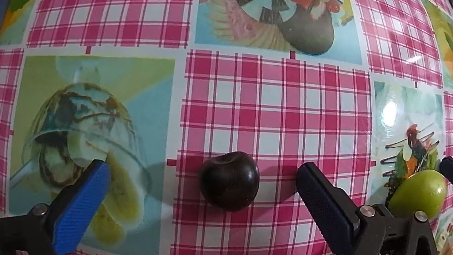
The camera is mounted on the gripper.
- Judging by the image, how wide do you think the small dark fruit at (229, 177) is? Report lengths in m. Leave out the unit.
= 0.027
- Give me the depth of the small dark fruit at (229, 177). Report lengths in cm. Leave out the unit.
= 8.9
